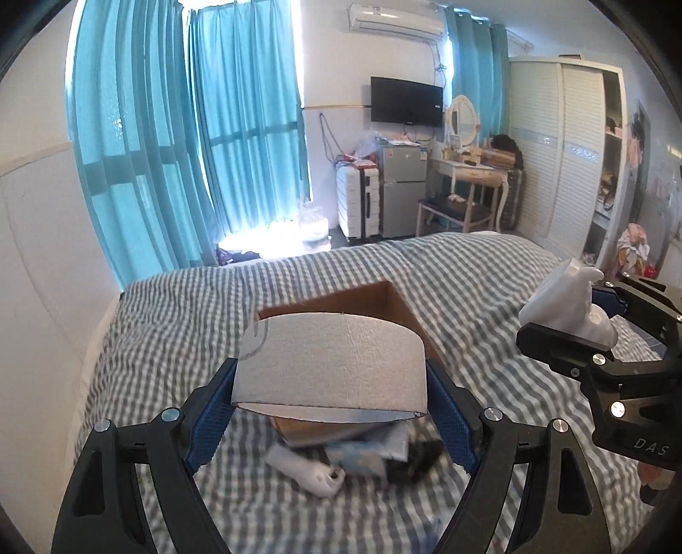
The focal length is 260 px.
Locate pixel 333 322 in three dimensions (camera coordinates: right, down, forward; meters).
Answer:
(0.001, 0.009, 0.079)

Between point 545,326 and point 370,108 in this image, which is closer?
point 545,326

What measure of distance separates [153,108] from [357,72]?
5.402 ft

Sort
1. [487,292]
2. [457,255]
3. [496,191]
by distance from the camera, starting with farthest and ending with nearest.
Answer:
[496,191] → [457,255] → [487,292]

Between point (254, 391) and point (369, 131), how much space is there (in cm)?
242.5

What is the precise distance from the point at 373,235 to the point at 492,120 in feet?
6.328

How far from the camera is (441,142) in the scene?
1997mm

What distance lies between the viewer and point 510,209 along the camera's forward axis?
218.3 centimetres

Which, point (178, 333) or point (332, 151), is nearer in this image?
point (178, 333)

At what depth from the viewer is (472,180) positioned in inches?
54.20

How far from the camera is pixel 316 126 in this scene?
1.925 metres

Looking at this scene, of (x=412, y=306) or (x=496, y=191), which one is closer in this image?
(x=412, y=306)

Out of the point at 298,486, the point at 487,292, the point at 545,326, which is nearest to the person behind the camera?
the point at 545,326

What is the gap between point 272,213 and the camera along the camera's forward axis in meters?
2.373

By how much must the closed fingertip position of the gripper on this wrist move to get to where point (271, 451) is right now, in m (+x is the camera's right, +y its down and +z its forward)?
(-0.076, 0.174, 0.161)

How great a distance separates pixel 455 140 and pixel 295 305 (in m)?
2.491

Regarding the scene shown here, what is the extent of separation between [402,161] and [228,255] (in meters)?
1.607

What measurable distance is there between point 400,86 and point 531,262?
2.131 m

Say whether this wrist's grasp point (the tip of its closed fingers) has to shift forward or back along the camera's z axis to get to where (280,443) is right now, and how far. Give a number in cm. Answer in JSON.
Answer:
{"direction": "forward", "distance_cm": 19.0}

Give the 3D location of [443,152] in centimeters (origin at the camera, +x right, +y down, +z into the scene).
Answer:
(101.4, -125.6, 196.2)

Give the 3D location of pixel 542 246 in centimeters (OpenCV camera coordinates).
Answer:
(223.7, -47.5, 206.8)

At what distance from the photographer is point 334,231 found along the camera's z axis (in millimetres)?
2392

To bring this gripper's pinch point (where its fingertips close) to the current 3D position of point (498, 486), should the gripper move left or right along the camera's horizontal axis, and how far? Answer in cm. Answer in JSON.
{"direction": "right", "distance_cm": 3.8}

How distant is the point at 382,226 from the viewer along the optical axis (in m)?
2.127

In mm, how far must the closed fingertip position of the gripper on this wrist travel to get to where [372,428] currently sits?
256

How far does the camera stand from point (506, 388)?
0.295m

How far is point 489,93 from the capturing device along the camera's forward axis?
1751 mm
